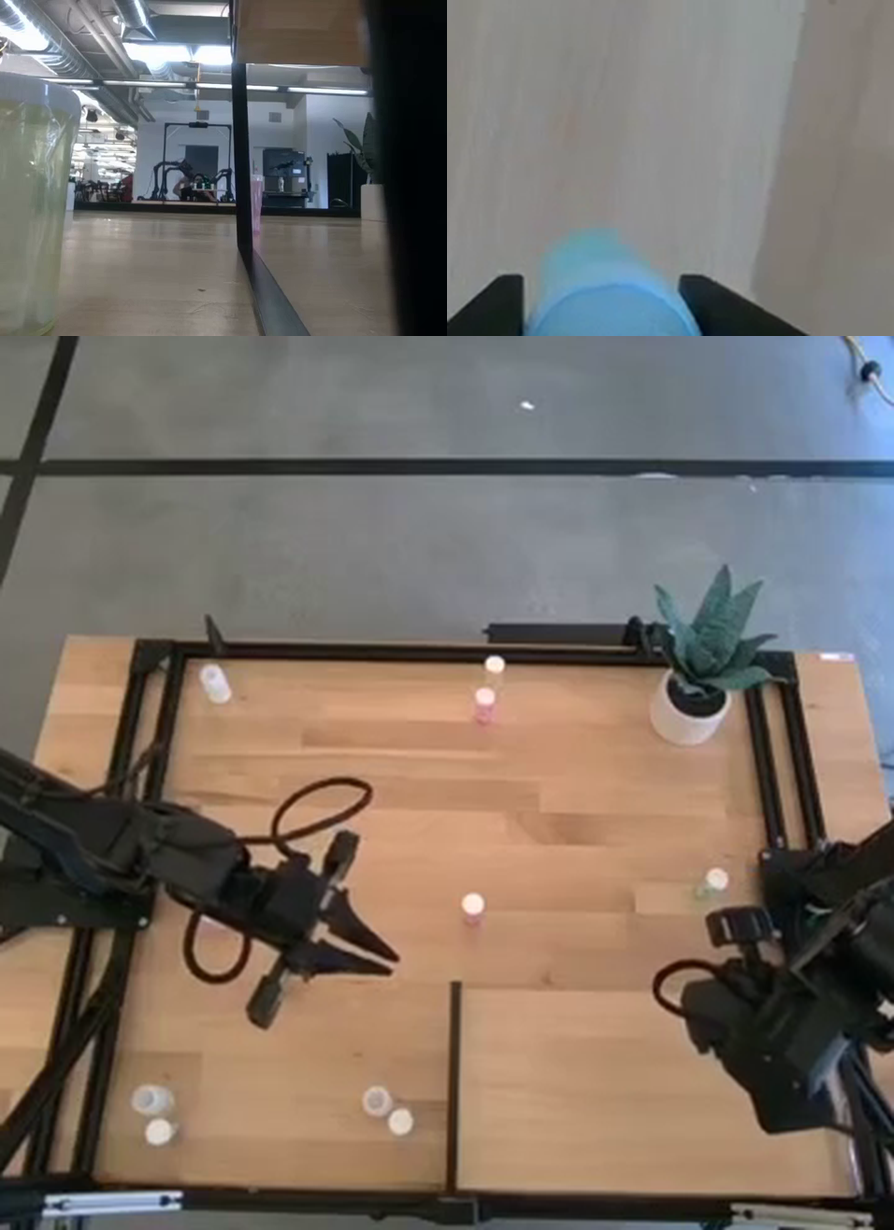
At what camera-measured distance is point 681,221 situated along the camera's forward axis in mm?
210

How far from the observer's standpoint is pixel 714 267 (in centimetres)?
21.3

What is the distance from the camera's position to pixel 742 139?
20.9 cm

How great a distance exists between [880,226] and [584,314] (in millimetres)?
316

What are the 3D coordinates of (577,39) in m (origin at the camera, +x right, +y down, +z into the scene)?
(-0.029, -0.039, 0.200)

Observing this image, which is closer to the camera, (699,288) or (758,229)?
(699,288)

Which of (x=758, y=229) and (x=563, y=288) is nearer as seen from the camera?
(x=563, y=288)

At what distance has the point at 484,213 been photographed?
202mm

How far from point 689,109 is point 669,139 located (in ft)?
0.04

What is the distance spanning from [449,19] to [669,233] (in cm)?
9.6

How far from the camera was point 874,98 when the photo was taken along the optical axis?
1.194 feet

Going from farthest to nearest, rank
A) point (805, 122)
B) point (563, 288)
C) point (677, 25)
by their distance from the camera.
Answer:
1. point (805, 122)
2. point (677, 25)
3. point (563, 288)

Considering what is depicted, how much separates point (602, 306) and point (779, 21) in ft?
0.47

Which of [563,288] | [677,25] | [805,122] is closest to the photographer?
[563,288]

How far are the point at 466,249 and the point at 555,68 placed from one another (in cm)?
6.5

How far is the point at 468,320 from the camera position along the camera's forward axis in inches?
3.08

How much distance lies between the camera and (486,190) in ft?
0.66

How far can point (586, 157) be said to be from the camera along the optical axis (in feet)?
0.67

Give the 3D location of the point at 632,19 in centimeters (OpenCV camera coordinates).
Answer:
(-1.2, -4.5, 20.1)

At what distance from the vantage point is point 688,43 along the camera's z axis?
20.4 cm

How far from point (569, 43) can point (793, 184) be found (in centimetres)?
19.6

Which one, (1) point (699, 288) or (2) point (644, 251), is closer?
(1) point (699, 288)

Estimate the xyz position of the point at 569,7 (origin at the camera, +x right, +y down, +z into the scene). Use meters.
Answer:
(-0.031, -0.049, 0.199)
